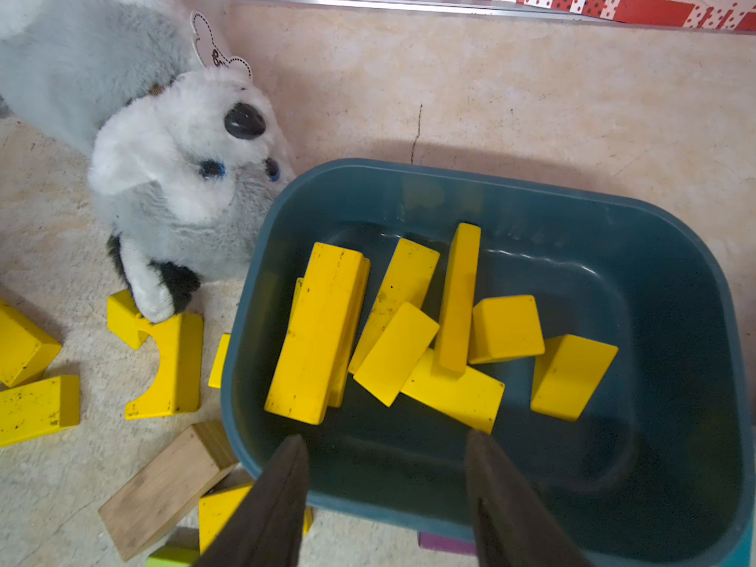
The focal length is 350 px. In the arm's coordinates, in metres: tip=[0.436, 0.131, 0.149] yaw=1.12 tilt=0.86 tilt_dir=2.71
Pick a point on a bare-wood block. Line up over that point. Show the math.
Bare-wood block: at (142, 511)
Spot straight below the gripper: (386, 441)
Offset right in the picture ~ -0.128 m
Offset up in the picture ~ -0.032 m
Picture right, in the arm's axes = (cos(yaw), sin(yaw)) = (cos(1.12), sin(1.12)) = (0.436, 0.900)
Picture up, in the arm's axes = (-sin(yaw), cos(yaw)) = (-0.900, 0.436)
Move = offset right * picture right + offset up * picture up = -0.128 * (0.436, 0.900) + (-0.032) * (-0.900, 0.436) = (-0.027, -0.129) m
Target = tip + move = (0.436, 0.131) + (-0.027, -0.129) = (0.409, 0.002) m
Distance to move = sqrt((-0.027)**2 + (-0.129)**2) = 0.132 m
Lined up before the move (within 0.02 m)? 0.132 >= 0.02, so no
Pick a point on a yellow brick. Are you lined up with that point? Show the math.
Yellow brick: at (571, 369)
Spot straight below the gripper: (386, 441)
Offset right in the picture ~ 0.107 m
Offset up in the picture ~ 0.038 m
Picture right, in the arm's axes = (cos(yaw), sin(yaw)) = (cos(1.12), sin(1.12)) = (0.436, 0.900)
Picture up, in the arm's axes = (-sin(yaw), cos(yaw)) = (-0.900, 0.436)
Move = offset right * picture right + offset up * picture up = 0.107 * (0.436, 0.900) + 0.038 * (-0.900, 0.436) = (0.012, 0.113) m
Target = tip + move = (0.436, 0.131) + (0.012, 0.113) = (0.448, 0.244) m
Distance to move = sqrt(0.012**2 + 0.113**2) = 0.114 m
Lined up (within 0.02 m)? 0.114 >= 0.02, so no
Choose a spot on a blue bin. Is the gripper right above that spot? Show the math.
Blue bin: at (640, 474)
Spot straight below the gripper: (386, 441)
Offset right in the picture ~ 0.144 m
Offset up in the picture ~ -0.013 m
Picture right, in the arm's axes = (cos(yaw), sin(yaw)) = (cos(1.12), sin(1.12)) = (0.436, 0.900)
Picture up, in the arm's axes = (-sin(yaw), cos(yaw)) = (-0.900, 0.436)
Move = offset right * picture right + offset up * picture up = 0.144 * (0.436, 0.900) + (-0.013) * (-0.900, 0.436) = (0.074, 0.124) m
Target = tip + move = (0.436, 0.131) + (0.074, 0.124) = (0.510, 0.255) m
Distance to move = sqrt(0.074**2 + 0.124**2) = 0.144 m
Lined up (within 0.02 m)? 0.144 >= 0.02, so no
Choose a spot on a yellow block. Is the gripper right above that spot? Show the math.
Yellow block: at (28, 412)
Spot straight below the gripper: (386, 441)
Offset right in the picture ~ -0.219 m
Offset up in the picture ~ 0.012 m
Picture right, in the arm's axes = (cos(yaw), sin(yaw)) = (cos(1.12), sin(1.12)) = (0.436, 0.900)
Picture up, in the arm's axes = (-sin(yaw), cos(yaw)) = (-0.900, 0.436)
Move = offset right * picture right + offset up * picture up = -0.219 * (0.436, 0.900) + 0.012 * (-0.900, 0.436) = (-0.106, -0.192) m
Target = tip + move = (0.436, 0.131) + (-0.106, -0.192) = (0.330, -0.061) m
Distance to move = sqrt((-0.106)**2 + (-0.192)**2) = 0.219 m
Lined up (within 0.02 m)? 0.219 >= 0.02, so no
